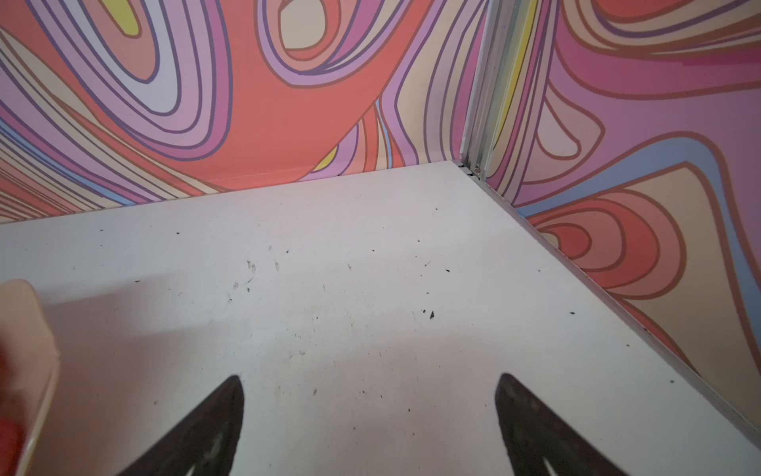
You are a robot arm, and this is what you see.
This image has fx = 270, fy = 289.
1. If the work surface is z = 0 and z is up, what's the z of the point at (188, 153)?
43 millimeters.
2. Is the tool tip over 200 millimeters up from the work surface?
No.
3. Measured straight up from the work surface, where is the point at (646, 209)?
46 millimeters.
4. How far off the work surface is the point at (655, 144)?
95 millimeters.
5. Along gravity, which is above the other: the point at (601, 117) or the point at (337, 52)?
The point at (337, 52).
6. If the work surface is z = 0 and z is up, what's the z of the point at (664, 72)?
142 millimeters.
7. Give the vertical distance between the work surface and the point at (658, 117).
113 millimeters.
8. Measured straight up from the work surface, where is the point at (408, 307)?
0 millimeters.
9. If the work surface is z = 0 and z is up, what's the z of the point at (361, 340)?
0 millimeters.
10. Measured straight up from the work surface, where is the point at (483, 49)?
137 millimeters.
